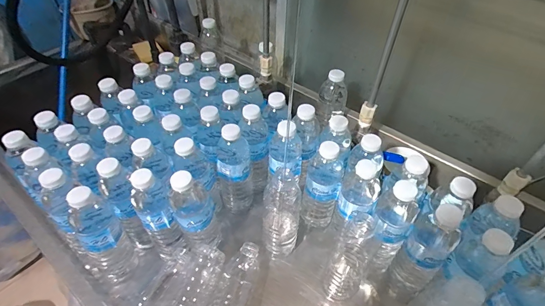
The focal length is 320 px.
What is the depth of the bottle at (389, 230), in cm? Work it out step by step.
Edge pixels: (414, 183), (367, 275)
Actual span ≈ 17.1 cm
Apparent span = √((414 − 367)² + (275 − 183)²) = 103 px
Depth = focal length × actual span / apparent span = 320 × 17.1 / 103 = 53.1 cm
